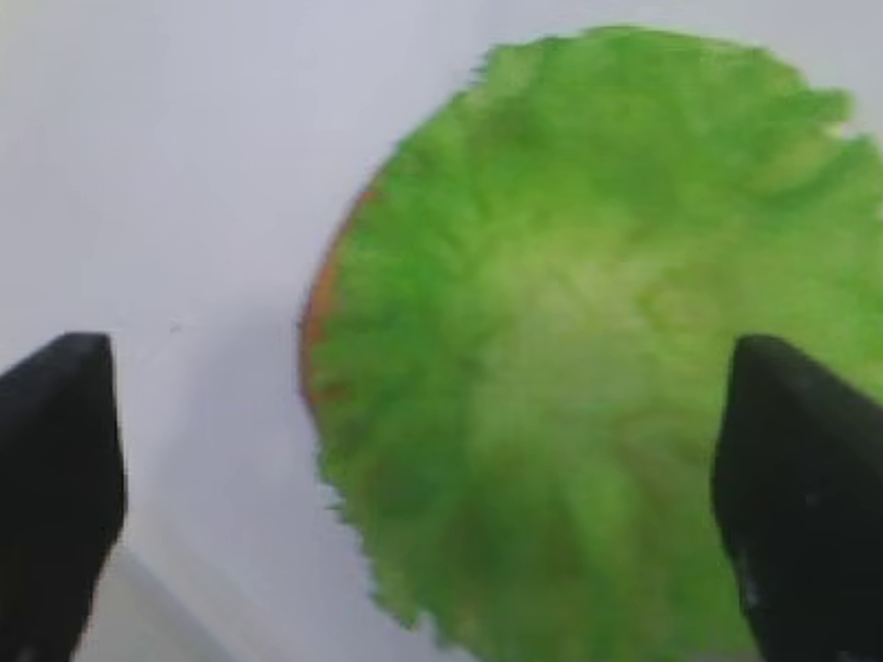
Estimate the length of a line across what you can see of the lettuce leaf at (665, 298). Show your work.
Real span ≈ 12.4 cm
Edge pixels: (381, 601), (851, 101)
Apparent span = √((851 - 381)² + (601 - 101)²) = 686 px
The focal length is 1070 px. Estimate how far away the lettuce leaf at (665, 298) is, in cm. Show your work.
Depth = focal length · real span / apparent span = 1070 · 12.4 / 686 = 19.3 cm
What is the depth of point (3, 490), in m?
0.092
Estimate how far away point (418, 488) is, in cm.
20.1
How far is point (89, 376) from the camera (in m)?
0.110
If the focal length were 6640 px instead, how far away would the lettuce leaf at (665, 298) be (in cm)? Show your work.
Depth = focal length · real span / apparent span = 6640 · 12.4 / 686 = 120.0 cm
